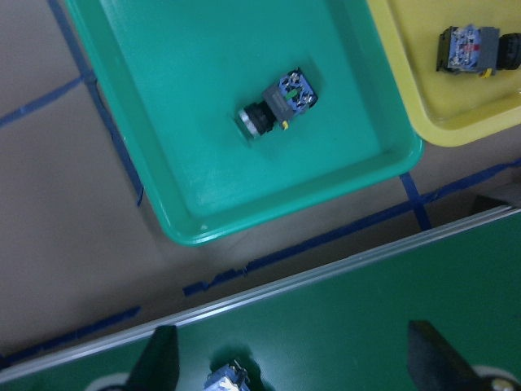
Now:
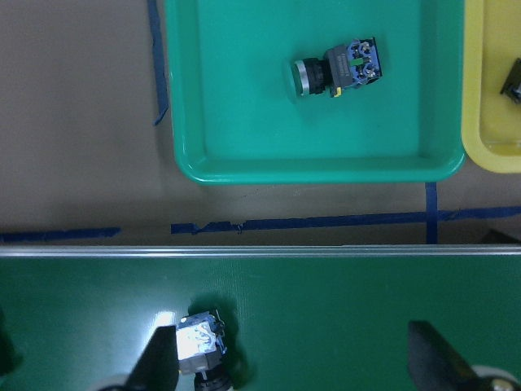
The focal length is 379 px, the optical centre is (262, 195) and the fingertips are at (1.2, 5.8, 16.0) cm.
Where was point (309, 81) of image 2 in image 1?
[255, 125]
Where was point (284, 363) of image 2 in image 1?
[312, 389]
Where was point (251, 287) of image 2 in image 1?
[259, 330]
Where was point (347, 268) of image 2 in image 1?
[344, 283]
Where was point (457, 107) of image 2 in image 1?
[398, 99]
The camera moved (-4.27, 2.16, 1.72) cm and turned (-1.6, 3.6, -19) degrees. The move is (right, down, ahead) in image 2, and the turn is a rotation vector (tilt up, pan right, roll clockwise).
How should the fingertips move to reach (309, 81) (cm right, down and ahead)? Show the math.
Same point in image 1: (255, 125)
Lens distortion: small
Without the rotation = (255, 125) rotated by (1.6, -3.6, 19) degrees = (257, 112)
Disparity in x = 257 - 309 = -52 px
Pixels from centre = 257 - 262 = -5 px
Depth = (focal length * move right - pixels from centre * move ahead) / disparity = (379 * (-4.27) - (-5) * 1.72) / (-52) = (-1618.33 - (-8.6)) / (-52) = -1609.73 / (-52) = 31.0 cm
Right of the camera = (x - centre x) * depth / focal length = (309 - 262) * 31.0 / 379 = 3.8 cm
Down from the camera = (y - centre y) * depth / focal length = (81 - 195) * 31.0 / 379 = -9.3 cm
From the fingertips = (right, down, depth) - fingertips = (3.8, -9.3, 31.0) - (1.2, 5.8, 16.0) = (2.6, -15.1, 15.0) cm
Would the fingertips close on that exact spot? no
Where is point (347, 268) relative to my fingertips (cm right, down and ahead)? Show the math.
Same point in image 1: (344, 283)
Lens distortion: small
Without the rotation = (344, 283) rotated by (1.6, -3.6, 19) degrees = (289, 289)
Disparity in x = 289 - 347 = -58 px
Pixels from centre = 289 - 262 = 27 px
Depth = (focal length * move right - pixels from centre * move ahead) / disparity = (379 * (-4.27) - 27 * 1.72) / (-58) = (-1618.33 - 46.44) / (-58) = -1664.77 / (-58) = 28.7 cm
Right of the camera = (x - centre x) * depth / focal length = (347 - 262) * 28.7 / 379 = 6.4 cm
Down from the camera = (y - centre y) * depth / focal length = (268 - 195) * 28.7 / 379 = 5.5 cm
From the fingertips = (right, down, depth) - fingertips = (6.4, 5.5, 28.7) - (1.2, 5.8, 16.0) = (5.2, -0.3, 12.7) cm
Would the fingertips close on that exact spot? no
